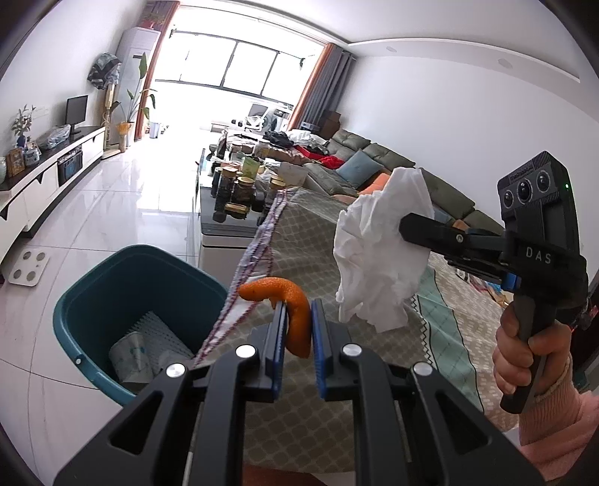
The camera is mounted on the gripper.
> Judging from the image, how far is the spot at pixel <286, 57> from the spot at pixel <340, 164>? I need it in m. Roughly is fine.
I get 3.20 m.
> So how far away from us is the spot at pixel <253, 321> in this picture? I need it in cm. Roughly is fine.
18 cm from the camera.
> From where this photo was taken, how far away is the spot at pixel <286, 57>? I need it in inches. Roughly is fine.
It's roughly 137 in from the lens.
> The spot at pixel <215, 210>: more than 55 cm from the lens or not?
Yes
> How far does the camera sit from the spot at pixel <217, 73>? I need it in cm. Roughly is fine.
Somewhere near 332 cm.
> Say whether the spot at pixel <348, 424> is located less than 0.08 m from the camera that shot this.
No
